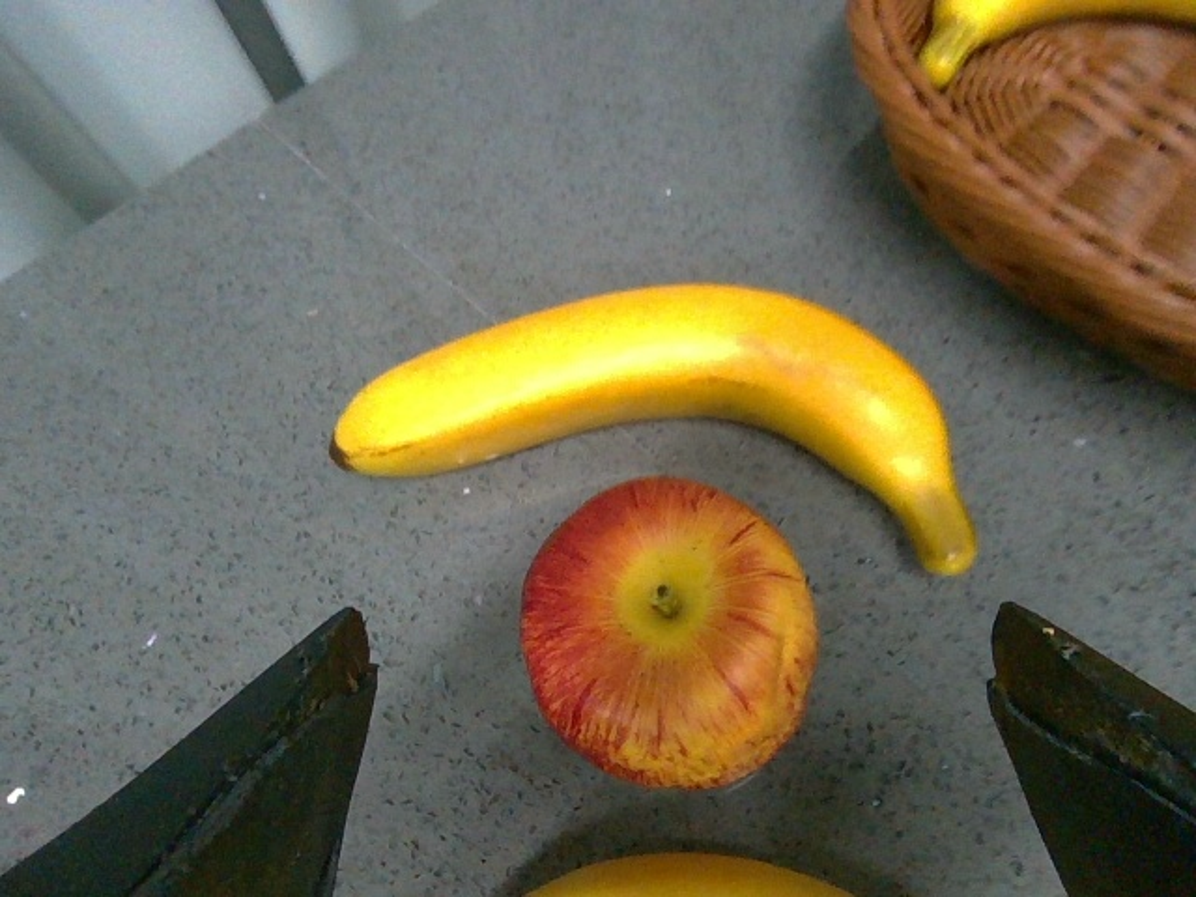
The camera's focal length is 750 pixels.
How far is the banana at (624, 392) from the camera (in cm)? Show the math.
Real size ≈ 15.6 cm
Endpoints: (419, 357), (948, 448)
Size in the image = sqrt((948 - 419)^2 + (448 - 357)^2) = 537 px
Distance = focal length * real size / size in the image = 750 * 15.6 / 537 = 21.8 cm
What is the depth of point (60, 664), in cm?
23.4
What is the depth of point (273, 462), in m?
0.261
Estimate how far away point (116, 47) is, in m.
0.312
